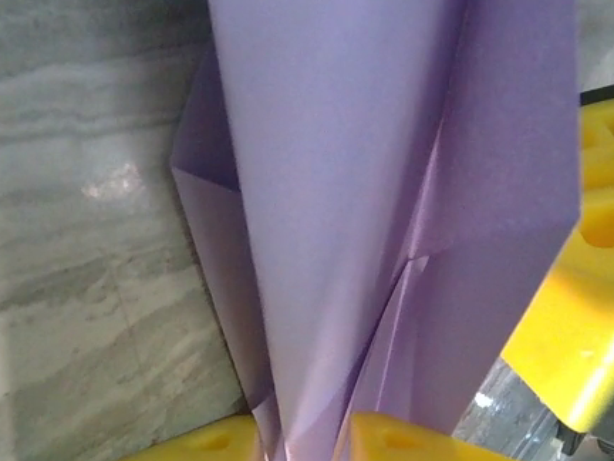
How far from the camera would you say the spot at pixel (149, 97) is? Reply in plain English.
Depth: 2.3 in.

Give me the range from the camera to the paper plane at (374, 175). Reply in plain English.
Approximately 3.2 in.

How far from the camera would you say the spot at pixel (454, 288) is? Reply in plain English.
It's 3.5 in away.

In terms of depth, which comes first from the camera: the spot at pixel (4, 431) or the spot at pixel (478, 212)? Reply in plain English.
The spot at pixel (4, 431) is the nearer one.

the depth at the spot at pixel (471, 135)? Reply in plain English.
The spot at pixel (471, 135) sits about 3.2 in away.

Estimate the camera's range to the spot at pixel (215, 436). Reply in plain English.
Somewhere near 3.2 in.

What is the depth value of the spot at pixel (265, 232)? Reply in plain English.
About 2.8 in.

